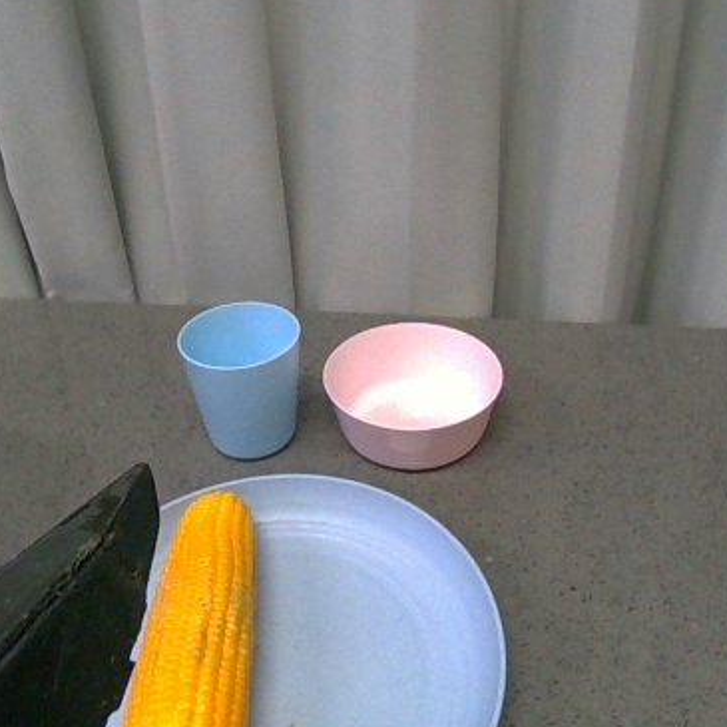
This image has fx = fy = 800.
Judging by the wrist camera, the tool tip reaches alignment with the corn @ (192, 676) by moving down.
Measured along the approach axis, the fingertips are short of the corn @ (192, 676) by 13.3 cm.
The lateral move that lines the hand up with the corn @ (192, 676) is 9.7 cm to the left.
